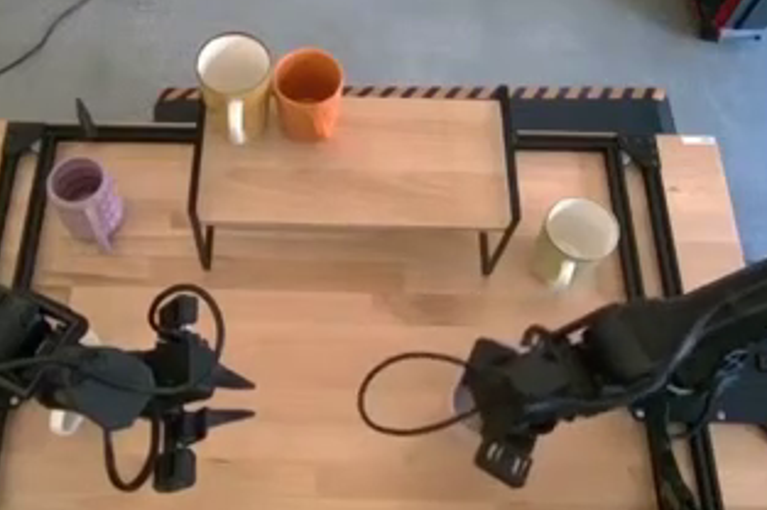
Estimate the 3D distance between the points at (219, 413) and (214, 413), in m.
0.006
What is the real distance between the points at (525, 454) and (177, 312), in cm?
38.1
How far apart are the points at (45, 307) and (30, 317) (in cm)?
1.4
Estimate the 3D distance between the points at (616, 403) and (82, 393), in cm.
45.3
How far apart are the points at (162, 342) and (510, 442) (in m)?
0.371
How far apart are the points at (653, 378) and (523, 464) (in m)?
0.180
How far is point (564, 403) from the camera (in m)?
0.715
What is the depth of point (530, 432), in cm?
82.7
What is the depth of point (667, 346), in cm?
66.5
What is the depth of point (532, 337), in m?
0.867
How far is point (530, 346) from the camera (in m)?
0.859
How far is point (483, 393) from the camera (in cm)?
73.3
